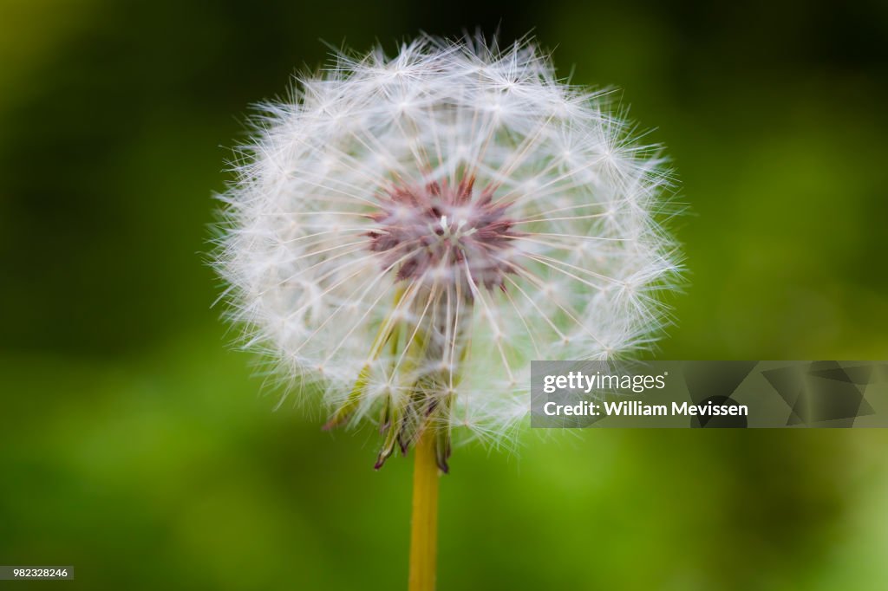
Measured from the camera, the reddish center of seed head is 96 millimeters away.
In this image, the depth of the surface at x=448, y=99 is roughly 107 millimeters.
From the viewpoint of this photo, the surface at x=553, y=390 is 99 millimeters away.
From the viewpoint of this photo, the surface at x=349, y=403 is 93 millimeters away.
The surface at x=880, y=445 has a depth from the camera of 140 millimeters.
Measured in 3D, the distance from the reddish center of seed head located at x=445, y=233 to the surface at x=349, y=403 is 19 millimeters.
